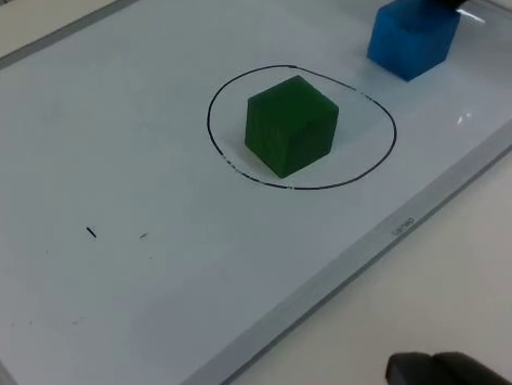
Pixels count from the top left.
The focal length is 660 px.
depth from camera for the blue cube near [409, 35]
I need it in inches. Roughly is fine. 23 inches, roughly.
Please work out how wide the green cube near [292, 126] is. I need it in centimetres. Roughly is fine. 7 centimetres
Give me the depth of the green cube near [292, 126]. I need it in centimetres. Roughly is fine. Its depth is about 49 centimetres.
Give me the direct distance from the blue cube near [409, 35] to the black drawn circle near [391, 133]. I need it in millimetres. 95 millimetres
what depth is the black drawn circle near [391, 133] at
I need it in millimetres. The black drawn circle near [391, 133] sits about 551 millimetres away.
